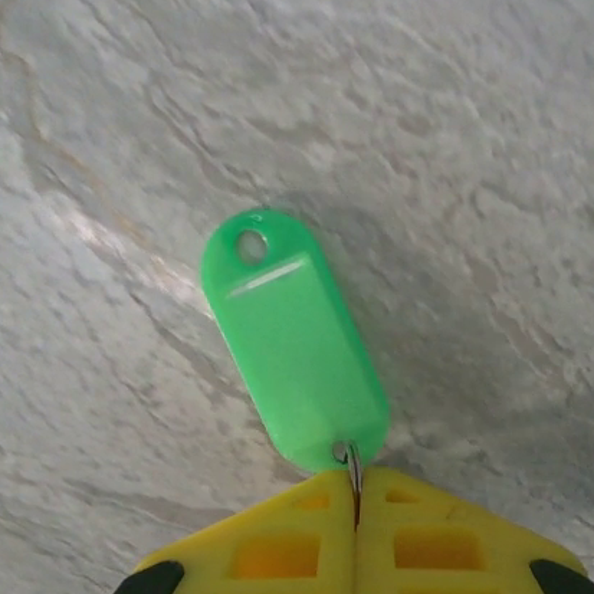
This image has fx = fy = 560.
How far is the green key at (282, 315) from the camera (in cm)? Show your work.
Real size ≈ 4.3 cm
Endpoints: (237, 214), (338, 441)
Apparent size = √((338 − 237)² + (441 − 214)²) = 248 px
Depth = focal length × real size ÷ apparent size = 560 × 4.3 ÷ 248 = 9.7 cm
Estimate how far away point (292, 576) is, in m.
0.074
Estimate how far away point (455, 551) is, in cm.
7.2
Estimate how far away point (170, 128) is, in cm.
9.6
